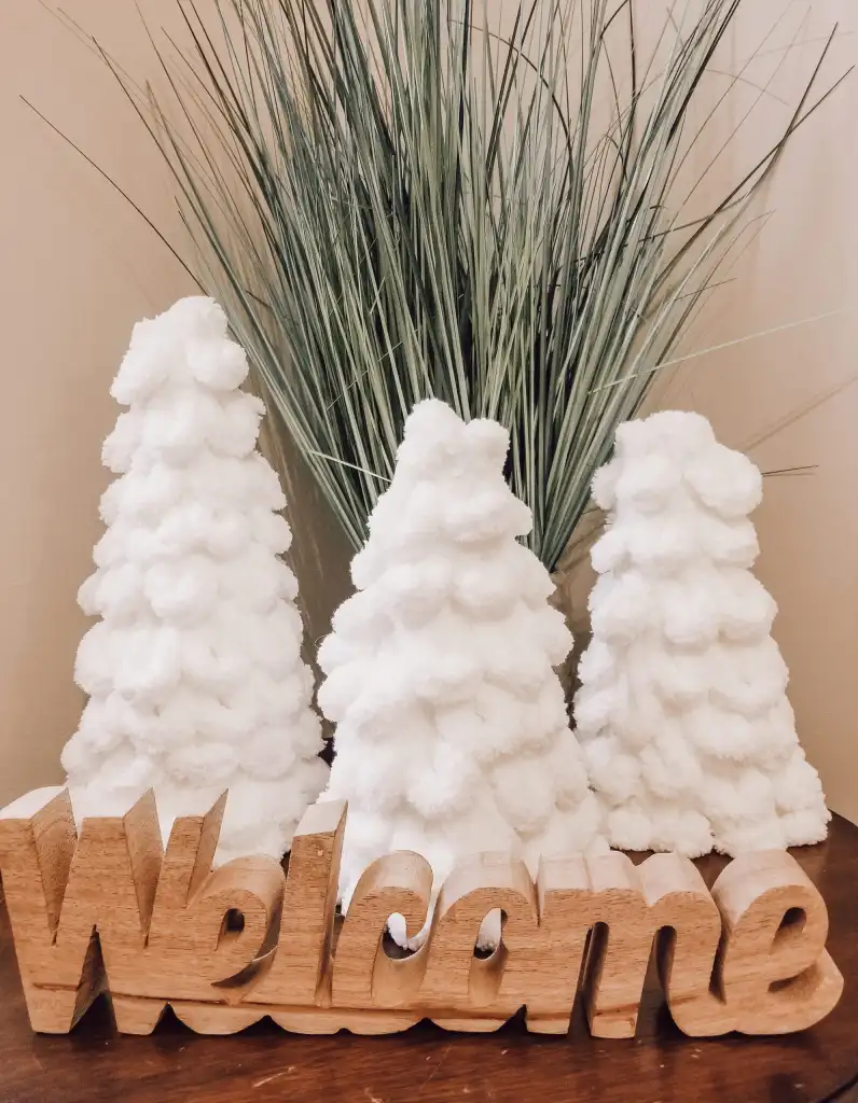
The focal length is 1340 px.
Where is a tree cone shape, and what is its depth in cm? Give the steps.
Pixel: (452, 670)
Edges: (434, 401), (487, 944)
Size in the image = sqrt((487 - 434)^2 + (944 - 401)^2) = 546 px
Actual size: about 25.0 cm
Distance = focal length * actual size / size in the image = 1340 * 25.0 / 546 = 61.4 cm
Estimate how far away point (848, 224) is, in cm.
75.9
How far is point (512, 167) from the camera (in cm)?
70.7
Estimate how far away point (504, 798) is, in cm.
60.9
